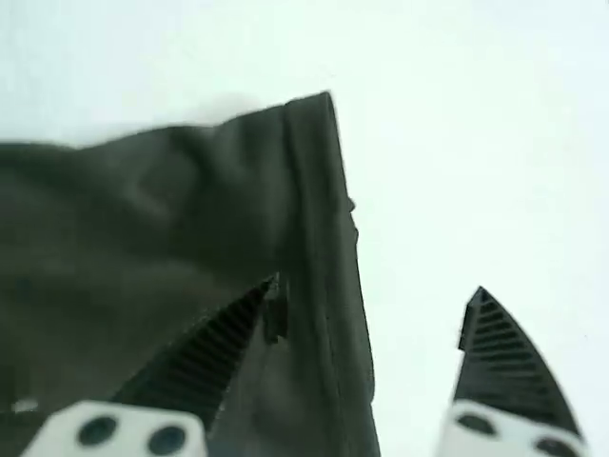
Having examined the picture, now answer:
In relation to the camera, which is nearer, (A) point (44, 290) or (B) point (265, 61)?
(A) point (44, 290)

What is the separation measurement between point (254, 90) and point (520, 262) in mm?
170

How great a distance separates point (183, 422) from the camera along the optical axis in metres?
0.072

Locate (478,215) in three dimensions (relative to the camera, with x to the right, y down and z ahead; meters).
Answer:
(0.089, -0.007, 0.234)

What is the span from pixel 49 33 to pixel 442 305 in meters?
0.232

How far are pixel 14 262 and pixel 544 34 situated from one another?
0.291m

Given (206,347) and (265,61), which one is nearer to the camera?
(206,347)

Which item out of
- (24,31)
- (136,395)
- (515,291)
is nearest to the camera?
(136,395)

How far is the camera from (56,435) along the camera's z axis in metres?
0.069

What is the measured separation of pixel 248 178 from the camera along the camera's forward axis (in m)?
0.171

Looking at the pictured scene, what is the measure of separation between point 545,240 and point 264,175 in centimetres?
16.8

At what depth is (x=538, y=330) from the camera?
0.780 feet

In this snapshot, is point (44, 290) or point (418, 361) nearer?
point (44, 290)

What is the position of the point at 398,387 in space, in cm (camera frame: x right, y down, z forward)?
(4.3, 8.2, 22.1)

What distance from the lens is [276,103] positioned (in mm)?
215

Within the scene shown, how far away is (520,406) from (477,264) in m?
0.161

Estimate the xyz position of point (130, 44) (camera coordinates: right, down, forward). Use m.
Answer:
(-0.086, -0.087, 0.203)

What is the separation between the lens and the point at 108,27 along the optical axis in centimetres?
20.1

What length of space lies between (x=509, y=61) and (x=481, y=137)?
0.049 metres

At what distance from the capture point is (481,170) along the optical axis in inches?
9.31

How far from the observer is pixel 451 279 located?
0.751 feet

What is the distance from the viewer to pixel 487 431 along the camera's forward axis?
73 millimetres

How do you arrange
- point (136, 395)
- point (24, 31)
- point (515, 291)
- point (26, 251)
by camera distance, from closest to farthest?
point (136, 395), point (26, 251), point (24, 31), point (515, 291)
